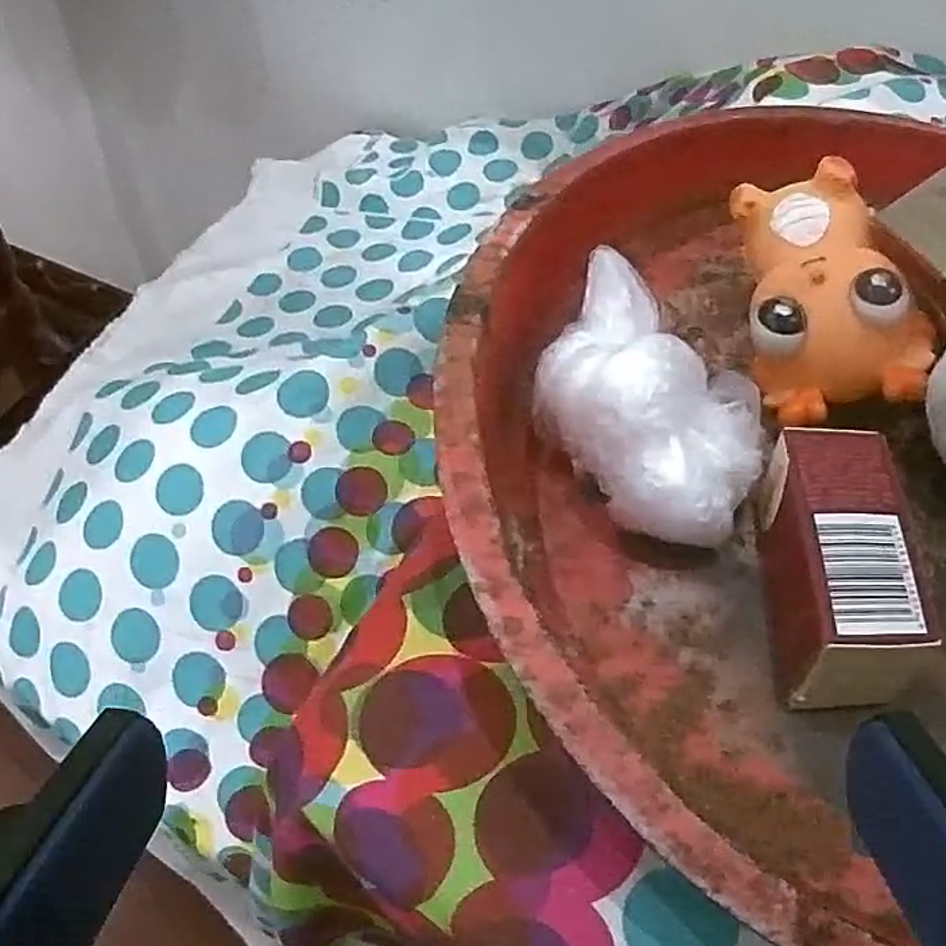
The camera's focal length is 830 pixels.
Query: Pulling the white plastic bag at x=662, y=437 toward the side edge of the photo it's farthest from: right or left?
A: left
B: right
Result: A
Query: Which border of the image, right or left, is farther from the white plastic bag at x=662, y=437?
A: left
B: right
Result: A
